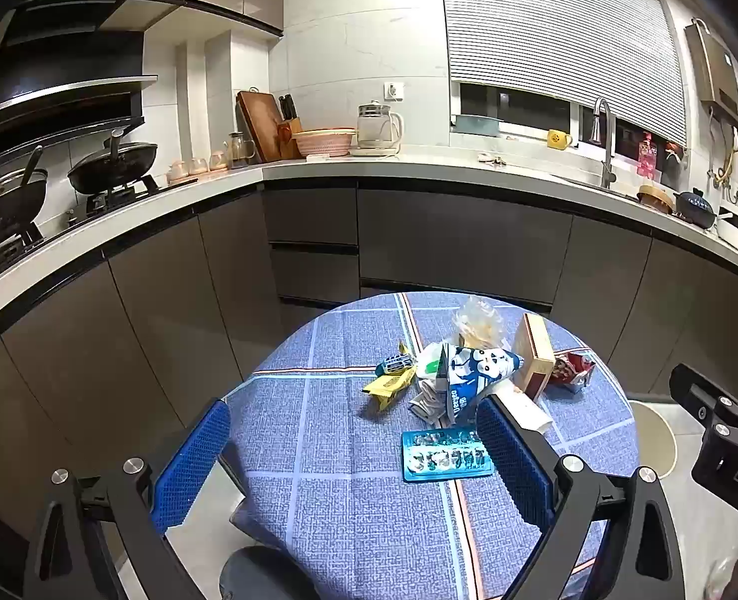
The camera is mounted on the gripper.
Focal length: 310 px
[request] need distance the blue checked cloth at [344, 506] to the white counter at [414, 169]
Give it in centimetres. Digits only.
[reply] 84.1
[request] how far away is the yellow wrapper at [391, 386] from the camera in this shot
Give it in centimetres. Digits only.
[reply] 34.3
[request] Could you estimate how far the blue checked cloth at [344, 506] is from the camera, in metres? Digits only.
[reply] 0.242
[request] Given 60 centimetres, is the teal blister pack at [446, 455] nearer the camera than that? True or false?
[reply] true
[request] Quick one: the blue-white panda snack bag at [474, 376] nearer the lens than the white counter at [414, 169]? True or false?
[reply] true
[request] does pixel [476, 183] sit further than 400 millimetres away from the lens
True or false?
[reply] true
